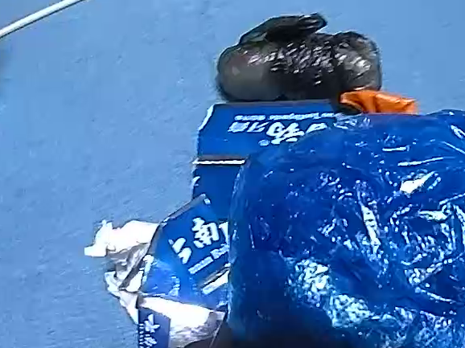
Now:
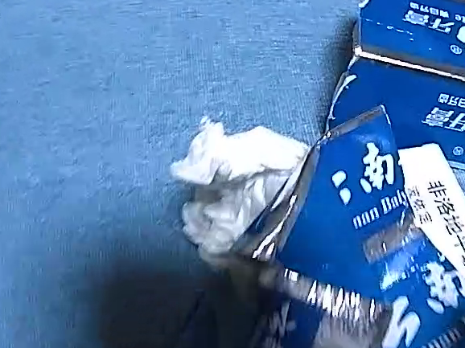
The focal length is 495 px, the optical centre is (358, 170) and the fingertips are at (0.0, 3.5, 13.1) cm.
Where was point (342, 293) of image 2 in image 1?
[186, 306]
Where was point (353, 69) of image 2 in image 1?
[197, 173]
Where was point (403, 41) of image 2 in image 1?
[228, 146]
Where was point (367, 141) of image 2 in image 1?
[194, 217]
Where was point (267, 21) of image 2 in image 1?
[160, 145]
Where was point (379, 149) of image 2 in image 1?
[204, 220]
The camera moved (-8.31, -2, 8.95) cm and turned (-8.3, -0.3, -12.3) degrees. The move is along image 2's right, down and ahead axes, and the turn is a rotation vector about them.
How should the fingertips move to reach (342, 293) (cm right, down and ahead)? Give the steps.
Match in image 1: (186, 306)
Lens distortion: too large to triangulate
Estimated depth ≈ 12.6 cm
Right of the camera = (x - centre x) × depth / focal length = (342 - 358) × 12.6 / 495 = -0.4 cm
Down from the camera = (y - centre y) × depth / focal length = (293 - 170) × 12.6 / 495 = 3.1 cm
From the fingertips = (right, down, depth) - fingertips = (-0.4, 3.1, 12.6) - (0.0, 3.5, 13.1) = (-0.4, -0.4, -0.5) cm
If I closed now, would that point be between the fingertips? yes
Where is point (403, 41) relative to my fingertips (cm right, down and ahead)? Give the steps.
Match in image 1: (228, 146)
Lens distortion: small
With the camera's turn undone = (228, 146) rotated by (8.3, 0.3, 12.3) degrees = (244, 46)
Disparity in x = 244 - 403 = -159 px
Pixels from centre = 244 - 358 = -114 px
Depth = (focal length × move right - pixels from centre × move ahead) / disparity = (495 × (-8.31) - (-114) × 8.95) / (-159) = (-4113.45 - (-1020.3)) / (-159) = -3093.15 / (-159) = 19.5 cm
Right of the camera = (x - centre x) × depth / focal length = (403 - 358) × 19.5 / 495 = 1.8 cm
Down from the camera = (y - centre y) × depth / focal length = (41 - 170) × 19.5 / 495 = -5.1 cm
From the fingertips = (right, down, depth) - fingertips = (1.8, -5.1, 19.5) - (0.0, 3.5, 13.1) = (1.8, -8.6, 6.4) cm
If I closed now, would that point be between the fingertips? no
